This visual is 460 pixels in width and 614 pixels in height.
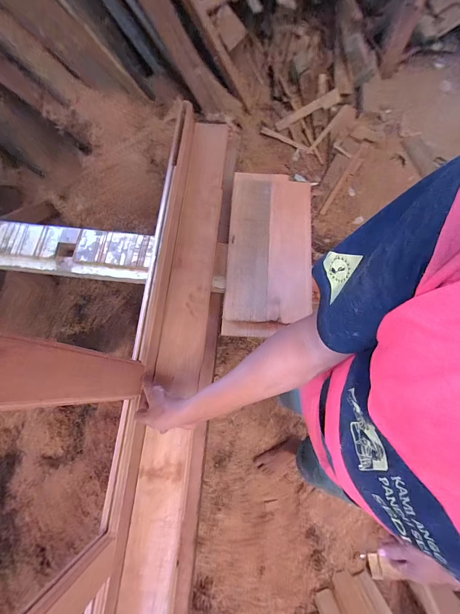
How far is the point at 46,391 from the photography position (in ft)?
0.996

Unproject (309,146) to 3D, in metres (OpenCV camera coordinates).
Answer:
(0.576, -1.161, 2.019)

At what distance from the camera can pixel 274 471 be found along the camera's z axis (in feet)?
4.455

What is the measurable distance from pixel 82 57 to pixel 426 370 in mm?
1643

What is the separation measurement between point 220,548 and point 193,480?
0.835 meters

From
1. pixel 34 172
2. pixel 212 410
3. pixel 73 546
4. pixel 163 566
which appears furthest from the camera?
pixel 34 172

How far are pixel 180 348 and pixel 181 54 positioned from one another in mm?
1402

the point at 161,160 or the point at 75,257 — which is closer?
the point at 75,257

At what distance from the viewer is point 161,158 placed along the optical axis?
1.295m

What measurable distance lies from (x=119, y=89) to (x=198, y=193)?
999mm

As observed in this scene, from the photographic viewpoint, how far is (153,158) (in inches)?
50.30

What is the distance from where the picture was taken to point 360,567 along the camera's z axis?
119.7 cm

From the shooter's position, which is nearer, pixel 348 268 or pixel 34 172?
pixel 348 268

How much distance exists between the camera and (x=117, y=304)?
1.292 metres

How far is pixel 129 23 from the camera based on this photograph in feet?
4.685

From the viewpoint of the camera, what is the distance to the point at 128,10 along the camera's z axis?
139.3cm

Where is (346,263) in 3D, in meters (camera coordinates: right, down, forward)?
(0.131, -0.049, 0.315)

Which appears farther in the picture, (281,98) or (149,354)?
(281,98)

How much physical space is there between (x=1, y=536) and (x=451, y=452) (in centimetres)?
145.7

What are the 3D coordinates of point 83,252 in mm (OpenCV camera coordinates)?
(-423, -158, 805)

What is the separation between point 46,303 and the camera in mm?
1400

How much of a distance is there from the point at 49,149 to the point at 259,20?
1.545 metres

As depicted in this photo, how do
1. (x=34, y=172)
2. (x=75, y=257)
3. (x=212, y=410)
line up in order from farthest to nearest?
(x=34, y=172) > (x=75, y=257) > (x=212, y=410)
